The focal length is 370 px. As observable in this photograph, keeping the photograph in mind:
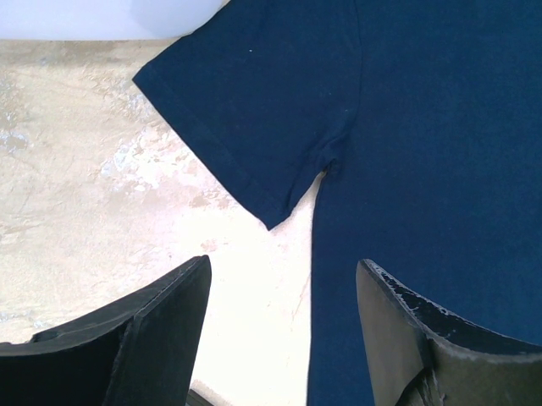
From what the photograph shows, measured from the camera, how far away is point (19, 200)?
32.1cm

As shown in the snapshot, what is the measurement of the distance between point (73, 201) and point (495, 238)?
35.4 cm

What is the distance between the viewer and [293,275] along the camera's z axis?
302 millimetres

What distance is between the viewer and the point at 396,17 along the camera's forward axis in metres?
0.302

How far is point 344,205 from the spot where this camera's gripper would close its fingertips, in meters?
0.162

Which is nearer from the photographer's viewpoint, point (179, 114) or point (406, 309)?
point (406, 309)

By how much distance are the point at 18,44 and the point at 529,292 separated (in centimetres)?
48.1

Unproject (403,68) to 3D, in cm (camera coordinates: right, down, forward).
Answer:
(11.2, -11.4, 30.0)

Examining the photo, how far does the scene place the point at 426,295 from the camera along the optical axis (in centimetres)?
29.0

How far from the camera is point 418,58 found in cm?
30.0

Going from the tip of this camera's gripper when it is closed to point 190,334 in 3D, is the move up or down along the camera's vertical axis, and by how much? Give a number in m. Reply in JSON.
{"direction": "down", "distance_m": 0.018}

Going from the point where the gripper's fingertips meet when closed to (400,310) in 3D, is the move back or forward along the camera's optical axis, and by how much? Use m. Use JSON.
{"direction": "back", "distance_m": 0.061}

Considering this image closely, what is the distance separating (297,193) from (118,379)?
23.5 cm

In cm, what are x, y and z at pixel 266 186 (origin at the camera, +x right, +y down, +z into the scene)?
(-0.3, -1.4, 30.4)

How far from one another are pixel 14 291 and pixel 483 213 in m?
0.395

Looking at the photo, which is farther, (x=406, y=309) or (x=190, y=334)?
(x=190, y=334)

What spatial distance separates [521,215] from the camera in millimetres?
287

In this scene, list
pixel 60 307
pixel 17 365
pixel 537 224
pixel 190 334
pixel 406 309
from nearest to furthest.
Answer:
pixel 17 365, pixel 406 309, pixel 190 334, pixel 537 224, pixel 60 307

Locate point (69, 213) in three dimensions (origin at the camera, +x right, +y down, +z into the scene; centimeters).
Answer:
(-16.8, 0.9, 31.8)

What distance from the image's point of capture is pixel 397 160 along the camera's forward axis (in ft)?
0.975

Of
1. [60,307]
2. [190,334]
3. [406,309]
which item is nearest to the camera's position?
[406,309]

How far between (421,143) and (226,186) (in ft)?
0.547

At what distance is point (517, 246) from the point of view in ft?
0.940

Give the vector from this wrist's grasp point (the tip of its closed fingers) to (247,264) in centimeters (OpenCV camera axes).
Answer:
(-2.4, 2.6, 15.6)

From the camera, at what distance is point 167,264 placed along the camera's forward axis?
1.016 feet

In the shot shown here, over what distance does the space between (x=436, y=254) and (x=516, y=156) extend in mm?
107

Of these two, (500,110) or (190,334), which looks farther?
(500,110)
